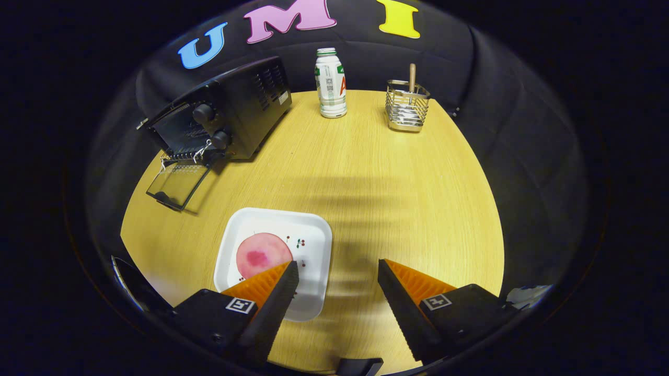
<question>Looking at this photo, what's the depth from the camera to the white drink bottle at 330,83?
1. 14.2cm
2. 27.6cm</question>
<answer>2</answer>
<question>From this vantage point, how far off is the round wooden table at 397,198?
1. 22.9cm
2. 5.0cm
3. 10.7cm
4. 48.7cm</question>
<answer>1</answer>
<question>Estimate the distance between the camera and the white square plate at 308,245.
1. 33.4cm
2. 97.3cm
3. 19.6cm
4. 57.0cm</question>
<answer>3</answer>
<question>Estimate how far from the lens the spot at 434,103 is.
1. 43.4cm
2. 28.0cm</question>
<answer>1</answer>
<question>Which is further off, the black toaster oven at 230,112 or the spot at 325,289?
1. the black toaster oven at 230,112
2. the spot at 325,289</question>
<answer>1</answer>
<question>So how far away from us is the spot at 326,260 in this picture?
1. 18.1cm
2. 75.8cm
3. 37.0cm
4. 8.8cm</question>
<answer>1</answer>
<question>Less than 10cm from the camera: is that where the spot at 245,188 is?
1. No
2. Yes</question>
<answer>1</answer>
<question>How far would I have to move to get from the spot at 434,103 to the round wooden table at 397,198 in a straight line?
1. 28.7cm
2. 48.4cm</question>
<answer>2</answer>
